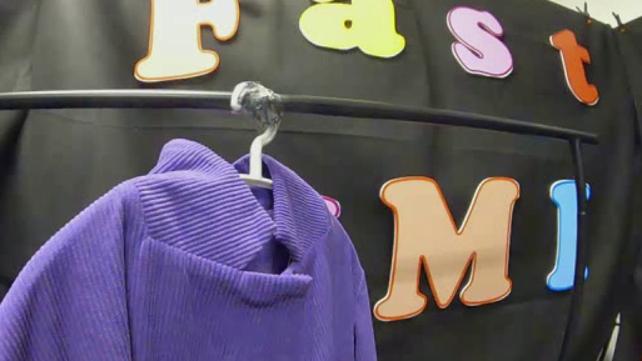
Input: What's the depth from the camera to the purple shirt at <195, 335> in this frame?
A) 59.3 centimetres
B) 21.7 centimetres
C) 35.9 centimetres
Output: B
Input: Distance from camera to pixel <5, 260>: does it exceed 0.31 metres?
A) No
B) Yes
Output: B
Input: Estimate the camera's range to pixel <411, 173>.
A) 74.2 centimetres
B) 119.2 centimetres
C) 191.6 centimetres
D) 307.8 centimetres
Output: A
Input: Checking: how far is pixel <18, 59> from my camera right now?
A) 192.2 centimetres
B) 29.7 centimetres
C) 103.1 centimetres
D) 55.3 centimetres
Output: D
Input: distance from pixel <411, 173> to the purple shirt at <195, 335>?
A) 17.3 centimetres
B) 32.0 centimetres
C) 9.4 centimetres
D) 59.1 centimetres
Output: D
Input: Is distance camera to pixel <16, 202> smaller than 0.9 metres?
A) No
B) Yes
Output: B
